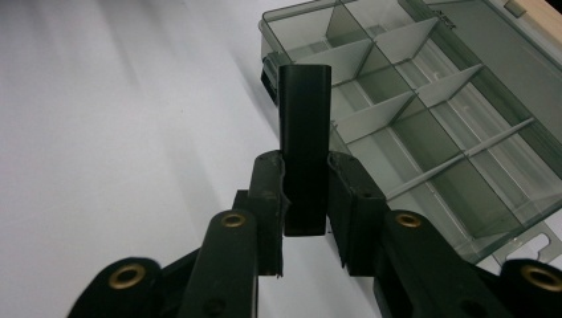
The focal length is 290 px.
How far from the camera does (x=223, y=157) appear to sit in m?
0.20

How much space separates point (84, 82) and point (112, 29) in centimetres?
5.5

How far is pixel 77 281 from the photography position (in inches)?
6.07

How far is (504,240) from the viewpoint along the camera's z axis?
0.15m

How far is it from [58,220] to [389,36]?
245 millimetres

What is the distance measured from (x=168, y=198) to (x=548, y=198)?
0.24 m

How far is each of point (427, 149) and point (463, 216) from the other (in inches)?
1.93

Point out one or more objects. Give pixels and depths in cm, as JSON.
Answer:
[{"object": "black rectangular block", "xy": [304, 142], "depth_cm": 9.4}]

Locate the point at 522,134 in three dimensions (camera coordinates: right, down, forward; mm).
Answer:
(166, -16, 196)

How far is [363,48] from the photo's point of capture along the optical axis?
202 mm

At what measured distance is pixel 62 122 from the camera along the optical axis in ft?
0.63

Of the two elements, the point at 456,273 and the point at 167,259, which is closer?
the point at 456,273

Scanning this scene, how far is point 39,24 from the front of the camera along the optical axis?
22.4 centimetres

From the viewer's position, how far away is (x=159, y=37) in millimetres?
233

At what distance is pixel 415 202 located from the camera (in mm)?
195

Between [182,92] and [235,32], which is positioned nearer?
[182,92]

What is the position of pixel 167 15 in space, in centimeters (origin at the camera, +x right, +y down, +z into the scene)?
(-9.7, -12.3, 24.5)

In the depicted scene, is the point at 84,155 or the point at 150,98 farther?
the point at 150,98
